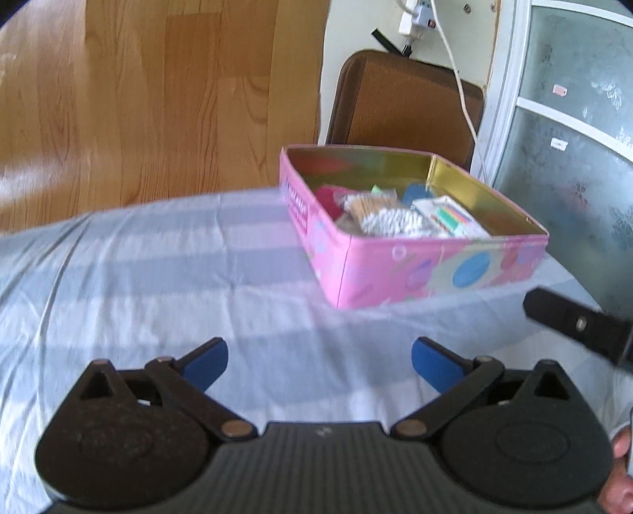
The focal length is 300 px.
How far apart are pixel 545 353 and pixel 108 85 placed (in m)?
0.674

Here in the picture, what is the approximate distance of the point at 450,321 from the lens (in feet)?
0.812

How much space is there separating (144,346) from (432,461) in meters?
0.213

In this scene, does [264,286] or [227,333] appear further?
[264,286]

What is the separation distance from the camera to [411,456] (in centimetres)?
5.0

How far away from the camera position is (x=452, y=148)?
560 millimetres

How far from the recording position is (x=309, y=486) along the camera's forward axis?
0.140 ft

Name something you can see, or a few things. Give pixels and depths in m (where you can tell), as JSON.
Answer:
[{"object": "frosted glass door", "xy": [574, 119]}, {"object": "pink tin box", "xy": [396, 273], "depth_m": 0.235}, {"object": "pale striped cloth", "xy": [158, 285], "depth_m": 0.243}]

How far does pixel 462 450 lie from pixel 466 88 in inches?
25.69

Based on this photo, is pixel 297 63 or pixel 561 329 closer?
pixel 561 329

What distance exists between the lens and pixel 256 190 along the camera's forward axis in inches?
17.65

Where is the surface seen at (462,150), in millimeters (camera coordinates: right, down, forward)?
(312, -273, 571)

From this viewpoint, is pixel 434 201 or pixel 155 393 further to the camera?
pixel 434 201

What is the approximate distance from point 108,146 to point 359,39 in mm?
458

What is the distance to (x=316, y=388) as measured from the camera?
0.186 m

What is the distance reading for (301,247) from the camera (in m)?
0.318

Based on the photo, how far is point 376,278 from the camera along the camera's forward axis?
0.234 metres

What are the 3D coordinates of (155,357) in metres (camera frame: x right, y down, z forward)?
(-0.124, 0.063, 0.184)
